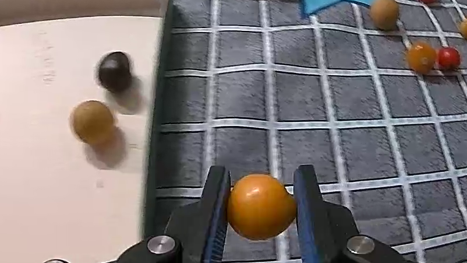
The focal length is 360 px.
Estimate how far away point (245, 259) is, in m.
0.170
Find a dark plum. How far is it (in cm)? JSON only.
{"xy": [115, 71], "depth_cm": 21.0}
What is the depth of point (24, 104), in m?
0.209
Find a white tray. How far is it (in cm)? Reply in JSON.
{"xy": [25, 199], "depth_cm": 17.0}
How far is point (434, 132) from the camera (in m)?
0.228
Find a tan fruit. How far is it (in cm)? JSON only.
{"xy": [92, 121], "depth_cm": 18.5}
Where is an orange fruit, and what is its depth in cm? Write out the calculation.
Position in the image: (261, 205)
Edges: (234, 183), (282, 232)
Size in pixels = sqrt((282 - 234)**2 + (232 - 183)**2) = 69 px
Physical size ~ 2.2 cm
Depth = focal length * physical size / size in pixels = 360 * 2.2 / 69 = 11.5 cm
